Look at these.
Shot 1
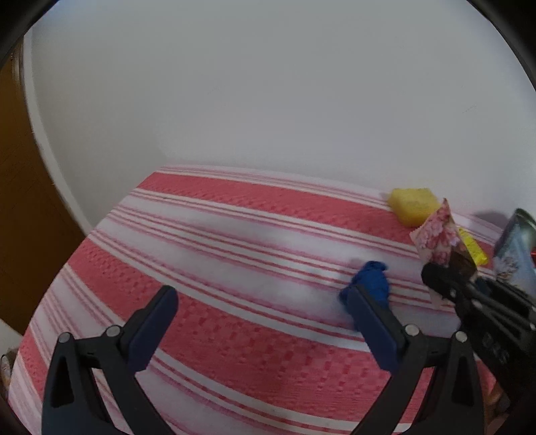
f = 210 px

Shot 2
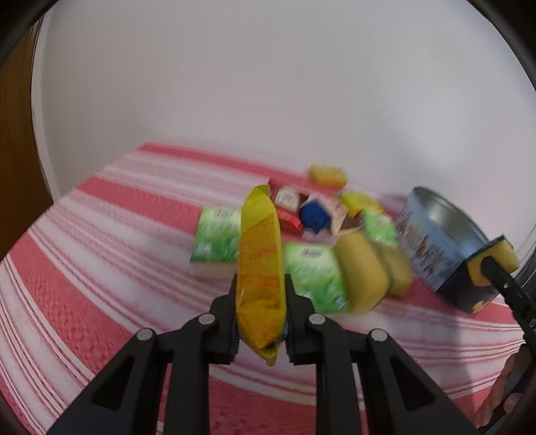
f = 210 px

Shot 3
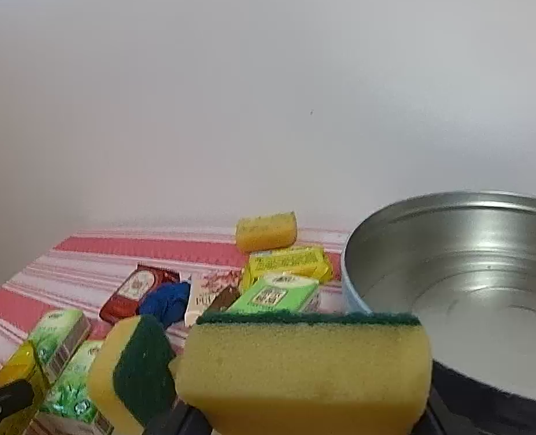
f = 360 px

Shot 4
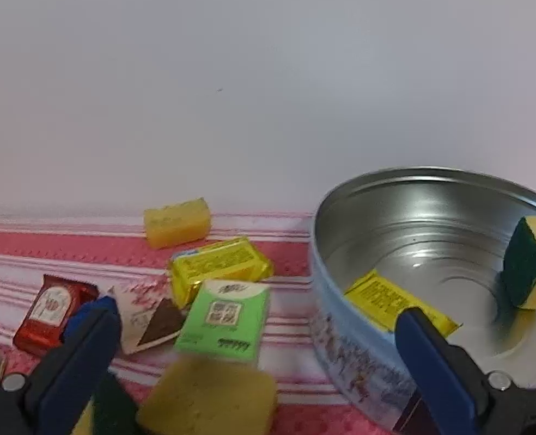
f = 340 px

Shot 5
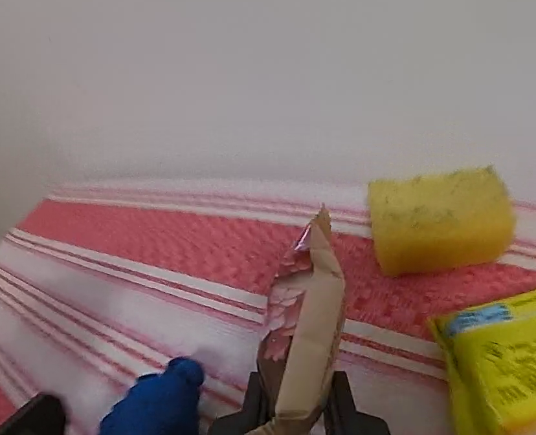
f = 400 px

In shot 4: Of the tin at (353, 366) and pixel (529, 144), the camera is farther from pixel (529, 144).
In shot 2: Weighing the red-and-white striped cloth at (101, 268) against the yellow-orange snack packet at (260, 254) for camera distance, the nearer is the yellow-orange snack packet.
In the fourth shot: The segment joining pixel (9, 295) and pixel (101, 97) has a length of 23.1 cm.
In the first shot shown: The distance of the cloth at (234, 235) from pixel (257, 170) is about 13.3 cm.
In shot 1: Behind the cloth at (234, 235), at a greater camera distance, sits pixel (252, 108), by 4.7 cm.
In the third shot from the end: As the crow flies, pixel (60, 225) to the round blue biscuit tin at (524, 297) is 81.4 cm.
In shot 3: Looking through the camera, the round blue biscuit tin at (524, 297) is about 23.2 cm away.
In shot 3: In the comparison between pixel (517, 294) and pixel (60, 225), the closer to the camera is pixel (517, 294).
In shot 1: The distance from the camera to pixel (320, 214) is 21.5 cm.
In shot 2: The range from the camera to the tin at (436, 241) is 19.0 cm.
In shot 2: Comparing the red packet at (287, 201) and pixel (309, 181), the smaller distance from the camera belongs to the red packet at (287, 201).
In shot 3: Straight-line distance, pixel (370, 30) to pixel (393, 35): 2.3 cm.
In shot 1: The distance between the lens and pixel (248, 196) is 24.5 cm.
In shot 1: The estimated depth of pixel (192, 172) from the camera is 30.5 cm.
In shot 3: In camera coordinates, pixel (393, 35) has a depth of 31.1 cm.
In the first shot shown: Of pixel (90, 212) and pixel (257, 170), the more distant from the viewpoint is pixel (90, 212).
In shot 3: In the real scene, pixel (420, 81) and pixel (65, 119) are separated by 57.7 cm, point to point.
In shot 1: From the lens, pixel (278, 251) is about 18.3 cm away.
